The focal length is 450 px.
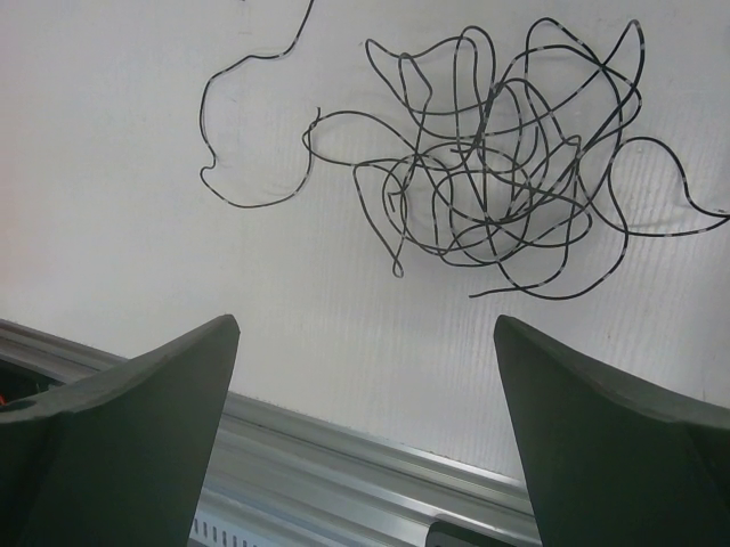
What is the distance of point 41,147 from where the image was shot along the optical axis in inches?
15.40

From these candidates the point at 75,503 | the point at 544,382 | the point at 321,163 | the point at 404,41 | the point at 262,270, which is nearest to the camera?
the point at 75,503

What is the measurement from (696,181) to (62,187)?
1.536 feet

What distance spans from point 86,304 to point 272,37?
0.975 feet

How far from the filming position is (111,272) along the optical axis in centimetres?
38.9

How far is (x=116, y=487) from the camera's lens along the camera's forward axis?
8.1 cm

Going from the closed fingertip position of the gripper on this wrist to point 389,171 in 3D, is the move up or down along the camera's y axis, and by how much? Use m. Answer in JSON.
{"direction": "up", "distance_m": 0.084}

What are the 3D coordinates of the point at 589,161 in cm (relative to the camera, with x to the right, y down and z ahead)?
(11.8, -6.3, 23.3)

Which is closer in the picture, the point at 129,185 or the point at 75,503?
the point at 75,503

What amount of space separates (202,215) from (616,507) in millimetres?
322

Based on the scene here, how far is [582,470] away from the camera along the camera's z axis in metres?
0.090

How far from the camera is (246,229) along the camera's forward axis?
12.77 inches

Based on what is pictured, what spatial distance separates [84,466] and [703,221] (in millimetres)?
267

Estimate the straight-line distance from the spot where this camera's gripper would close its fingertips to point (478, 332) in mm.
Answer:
144

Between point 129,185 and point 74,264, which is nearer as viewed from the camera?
point 129,185

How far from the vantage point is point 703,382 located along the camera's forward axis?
0.233 meters

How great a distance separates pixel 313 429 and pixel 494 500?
13.8cm

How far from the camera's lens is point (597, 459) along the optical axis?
0.276ft

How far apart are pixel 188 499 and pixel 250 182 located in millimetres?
241

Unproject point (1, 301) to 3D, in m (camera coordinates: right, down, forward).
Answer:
(-0.382, 0.023, 0.462)

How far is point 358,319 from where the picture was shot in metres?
0.304

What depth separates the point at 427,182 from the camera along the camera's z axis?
26.7 centimetres

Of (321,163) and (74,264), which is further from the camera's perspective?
(74,264)

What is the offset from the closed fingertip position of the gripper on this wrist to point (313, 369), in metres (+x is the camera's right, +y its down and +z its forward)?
(-0.038, 0.049, 0.178)

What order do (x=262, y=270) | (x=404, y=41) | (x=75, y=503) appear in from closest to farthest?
(x=75, y=503) → (x=404, y=41) → (x=262, y=270)

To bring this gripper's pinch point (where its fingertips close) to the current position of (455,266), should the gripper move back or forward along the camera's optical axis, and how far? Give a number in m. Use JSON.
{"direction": "forward", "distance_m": 0.122}

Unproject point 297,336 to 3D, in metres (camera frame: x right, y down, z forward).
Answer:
(-0.051, 0.042, 0.327)
